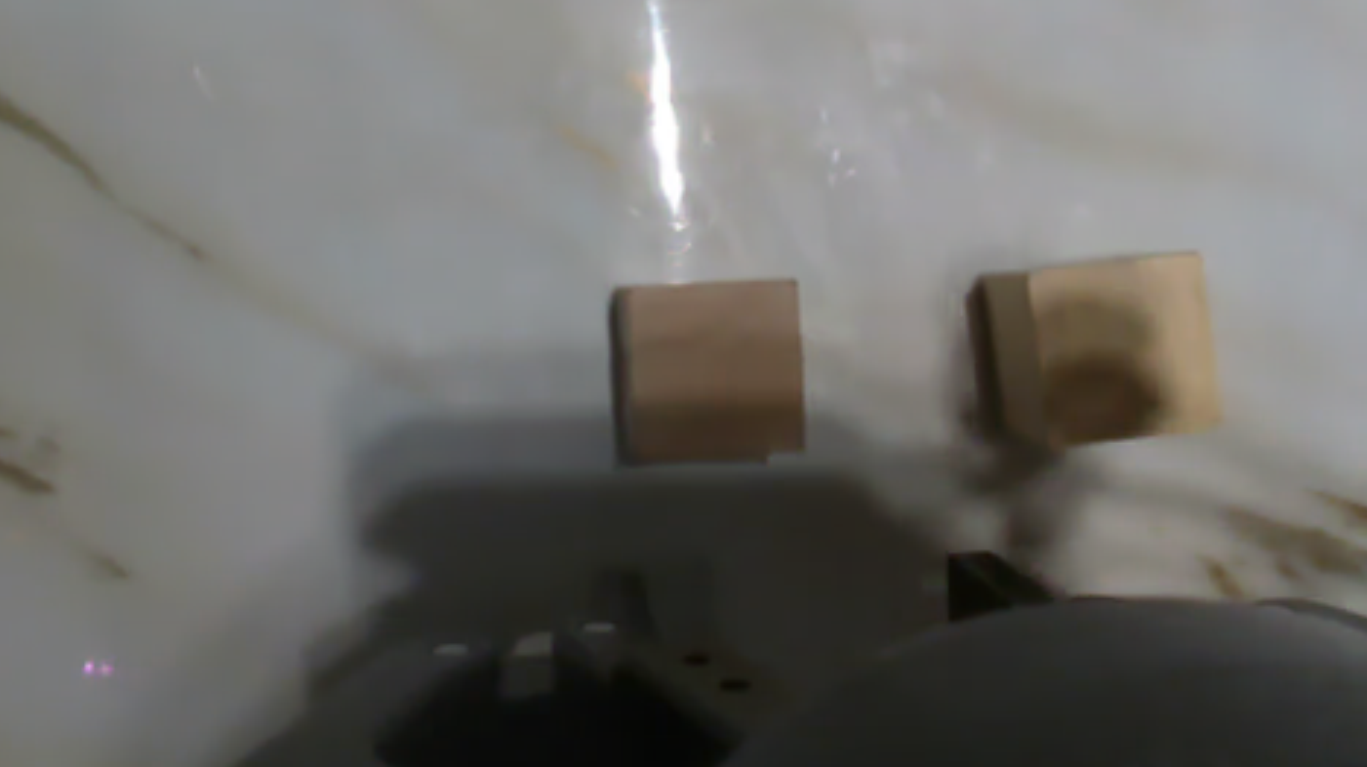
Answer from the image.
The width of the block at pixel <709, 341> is 32 millimetres.
